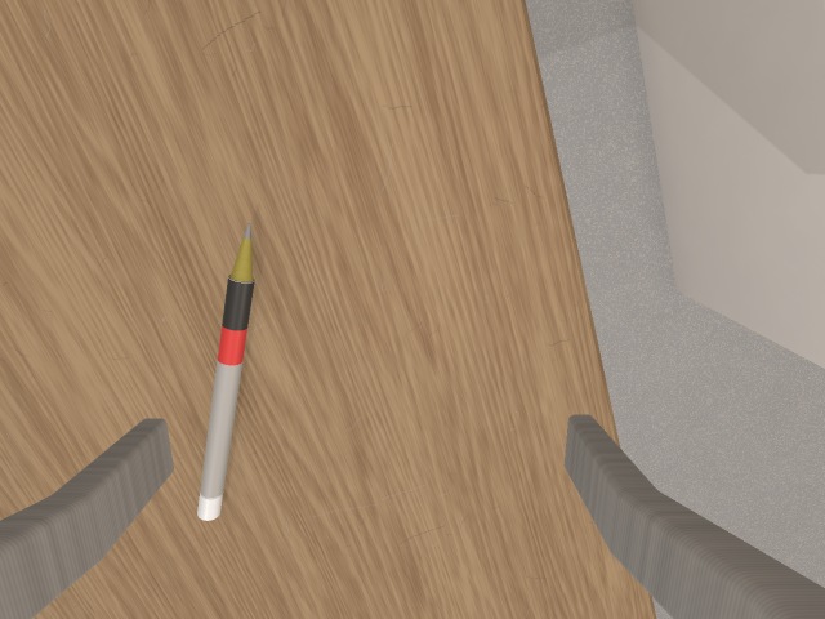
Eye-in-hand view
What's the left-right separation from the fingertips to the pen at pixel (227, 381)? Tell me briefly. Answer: Close to 0.068 metres left.
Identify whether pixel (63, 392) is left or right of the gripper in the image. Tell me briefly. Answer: Pixel (63, 392)? left.
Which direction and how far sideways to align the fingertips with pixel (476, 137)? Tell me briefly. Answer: 0.034 metres right, approximately.
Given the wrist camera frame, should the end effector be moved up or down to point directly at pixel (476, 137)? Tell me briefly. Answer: Up, as the camera sees it.
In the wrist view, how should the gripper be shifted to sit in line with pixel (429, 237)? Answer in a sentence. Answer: Adjust 0.018 metres right and 0.035 metres up.
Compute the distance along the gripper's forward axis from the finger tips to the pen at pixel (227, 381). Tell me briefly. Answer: 0.089 metres forward.
